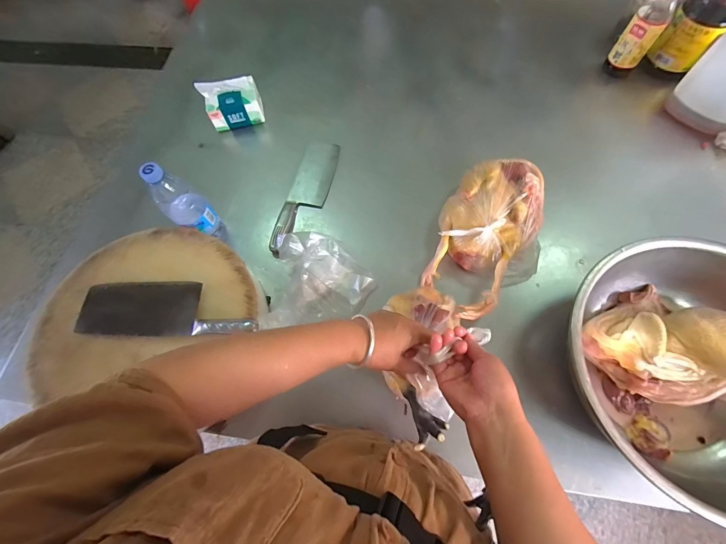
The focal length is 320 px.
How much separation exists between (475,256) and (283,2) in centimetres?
88.6

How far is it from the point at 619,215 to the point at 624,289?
199 mm

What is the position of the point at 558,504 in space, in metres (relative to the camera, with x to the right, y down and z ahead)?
(0.166, 0.198, 0.275)

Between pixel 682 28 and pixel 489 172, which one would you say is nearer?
pixel 489 172

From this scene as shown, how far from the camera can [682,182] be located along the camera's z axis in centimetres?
68.9

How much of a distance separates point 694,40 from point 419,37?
67.0 centimetres

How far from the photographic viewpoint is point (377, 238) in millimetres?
689

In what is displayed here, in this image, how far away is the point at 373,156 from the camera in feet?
2.504

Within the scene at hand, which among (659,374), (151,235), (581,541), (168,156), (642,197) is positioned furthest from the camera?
(168,156)

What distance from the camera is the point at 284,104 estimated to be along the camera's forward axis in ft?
2.694

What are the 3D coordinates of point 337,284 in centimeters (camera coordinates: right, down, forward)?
(-5.0, 2.4, 62.4)

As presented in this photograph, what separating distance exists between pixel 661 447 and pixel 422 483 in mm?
429

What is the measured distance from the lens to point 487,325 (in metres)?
0.604

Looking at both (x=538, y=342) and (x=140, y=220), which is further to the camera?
(x=140, y=220)

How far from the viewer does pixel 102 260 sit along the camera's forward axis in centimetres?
58.3

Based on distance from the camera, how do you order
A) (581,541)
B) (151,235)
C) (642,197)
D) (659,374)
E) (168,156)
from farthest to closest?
1. (168,156)
2. (642,197)
3. (151,235)
4. (659,374)
5. (581,541)

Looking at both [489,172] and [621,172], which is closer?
[489,172]

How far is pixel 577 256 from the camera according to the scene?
624 millimetres

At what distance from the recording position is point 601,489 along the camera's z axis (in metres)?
0.497

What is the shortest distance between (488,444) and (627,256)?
0.390 m

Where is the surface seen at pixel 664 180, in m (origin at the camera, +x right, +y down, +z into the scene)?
(0.652, -0.198, 0.698)

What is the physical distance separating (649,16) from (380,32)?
2.195 feet

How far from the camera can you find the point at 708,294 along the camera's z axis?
0.546 m
